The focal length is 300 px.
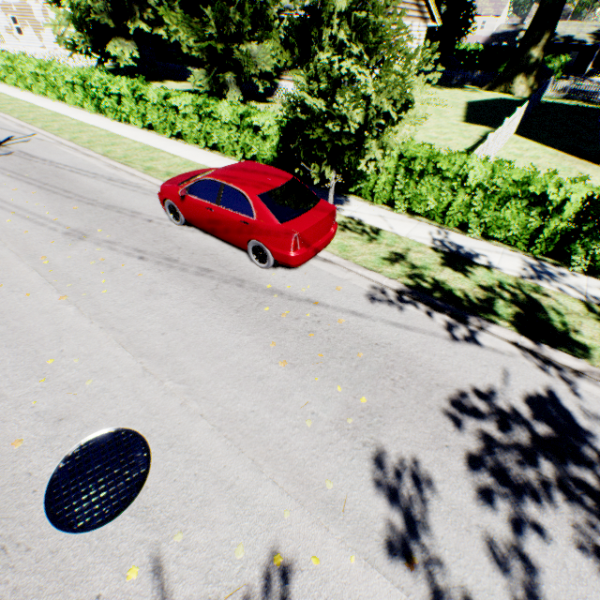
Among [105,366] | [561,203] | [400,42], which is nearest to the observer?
[105,366]

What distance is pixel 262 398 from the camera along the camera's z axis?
4488 mm

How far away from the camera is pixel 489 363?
5160 millimetres

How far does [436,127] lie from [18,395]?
21203 millimetres

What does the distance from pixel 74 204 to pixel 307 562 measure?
405 inches

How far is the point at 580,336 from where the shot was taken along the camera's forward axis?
5.56m

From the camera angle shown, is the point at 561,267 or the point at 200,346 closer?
the point at 200,346

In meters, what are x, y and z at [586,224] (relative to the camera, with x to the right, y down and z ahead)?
(6.22, -1.64, 6.52)

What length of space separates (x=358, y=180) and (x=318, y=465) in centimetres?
808

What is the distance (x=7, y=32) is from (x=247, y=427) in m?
50.0

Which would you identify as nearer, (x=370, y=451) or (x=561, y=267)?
(x=370, y=451)

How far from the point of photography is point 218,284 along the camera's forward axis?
638 cm

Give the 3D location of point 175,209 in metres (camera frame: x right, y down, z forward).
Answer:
(-3.21, -2.34, 7.75)

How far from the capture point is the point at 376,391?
4664 millimetres

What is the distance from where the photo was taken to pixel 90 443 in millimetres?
3922

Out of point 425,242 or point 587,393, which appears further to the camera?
point 425,242

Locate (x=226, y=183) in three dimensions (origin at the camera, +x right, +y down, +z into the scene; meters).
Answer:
(-1.58, -2.51, 6.45)

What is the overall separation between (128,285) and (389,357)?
17.6 feet

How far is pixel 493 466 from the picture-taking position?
3.93 metres

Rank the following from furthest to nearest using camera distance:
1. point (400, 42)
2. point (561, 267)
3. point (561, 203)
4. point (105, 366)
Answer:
point (561, 267), point (561, 203), point (400, 42), point (105, 366)

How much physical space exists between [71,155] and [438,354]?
14.7 meters

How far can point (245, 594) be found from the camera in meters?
2.95

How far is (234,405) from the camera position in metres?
4.39
